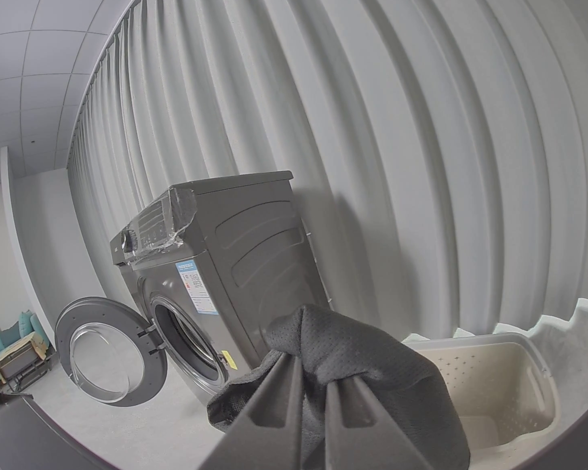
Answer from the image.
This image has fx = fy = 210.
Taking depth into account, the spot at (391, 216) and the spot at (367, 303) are 39.2 cm apart.
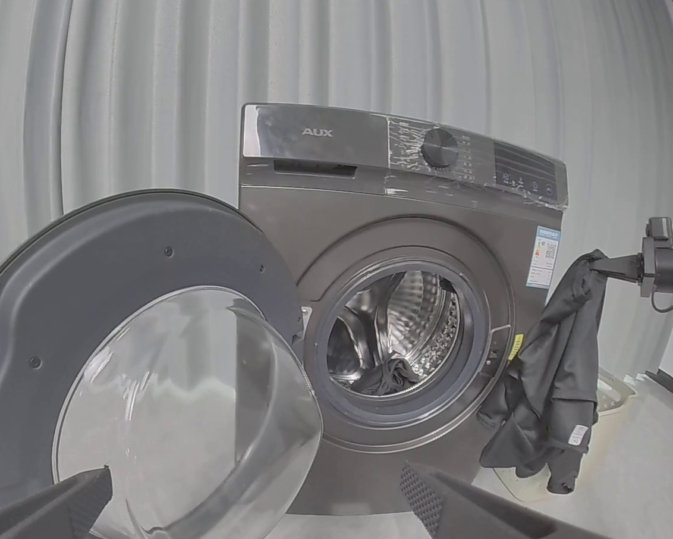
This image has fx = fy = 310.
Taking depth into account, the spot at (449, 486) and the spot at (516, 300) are 59.4 cm apart.
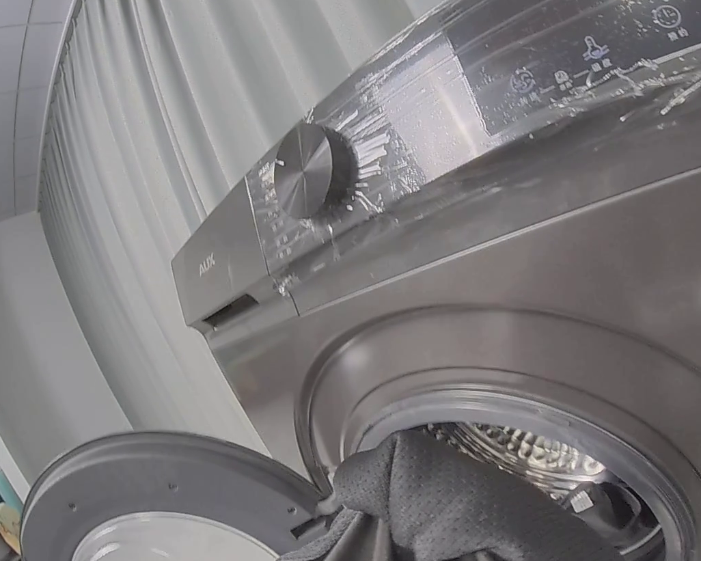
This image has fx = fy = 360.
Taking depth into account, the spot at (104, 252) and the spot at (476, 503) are 265.0 cm apart.
